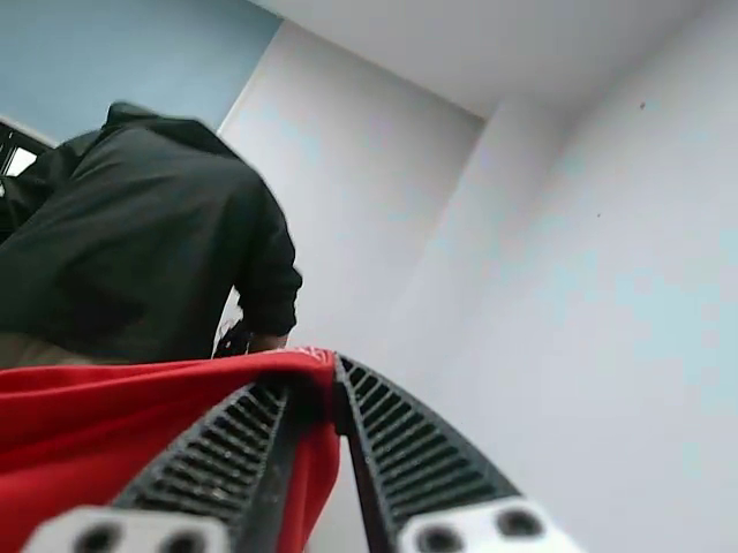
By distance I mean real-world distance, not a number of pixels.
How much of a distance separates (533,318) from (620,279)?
0.21 m

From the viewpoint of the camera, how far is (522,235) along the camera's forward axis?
4.097 ft

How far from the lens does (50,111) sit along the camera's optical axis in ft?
4.81

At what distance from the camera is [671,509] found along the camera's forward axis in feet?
1.74

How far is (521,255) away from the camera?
47.18 inches

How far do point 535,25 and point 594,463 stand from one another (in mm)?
1027

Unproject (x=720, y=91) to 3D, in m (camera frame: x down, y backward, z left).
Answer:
(-0.282, -0.823, -0.563)

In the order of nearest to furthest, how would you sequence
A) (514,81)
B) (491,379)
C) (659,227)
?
(659,227)
(491,379)
(514,81)

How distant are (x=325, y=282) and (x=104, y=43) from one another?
37.26 inches

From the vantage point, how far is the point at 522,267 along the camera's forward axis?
115.4 cm

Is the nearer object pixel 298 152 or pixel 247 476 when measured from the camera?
pixel 247 476

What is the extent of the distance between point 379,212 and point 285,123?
379mm

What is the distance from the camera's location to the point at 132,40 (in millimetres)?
1531

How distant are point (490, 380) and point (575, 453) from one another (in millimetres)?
323

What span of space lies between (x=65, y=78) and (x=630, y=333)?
156.4 cm

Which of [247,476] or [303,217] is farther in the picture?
[303,217]

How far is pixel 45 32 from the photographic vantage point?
4.930ft

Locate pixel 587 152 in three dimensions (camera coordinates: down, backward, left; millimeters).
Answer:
(-261, -1164, -498)

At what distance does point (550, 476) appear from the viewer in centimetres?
74.1

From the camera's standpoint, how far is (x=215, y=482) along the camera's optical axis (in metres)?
0.09

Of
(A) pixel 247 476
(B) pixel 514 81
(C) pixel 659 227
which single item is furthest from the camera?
(B) pixel 514 81

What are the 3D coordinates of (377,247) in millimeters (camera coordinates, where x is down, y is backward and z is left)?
(-67, -1503, -43)

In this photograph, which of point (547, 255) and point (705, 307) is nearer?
point (705, 307)
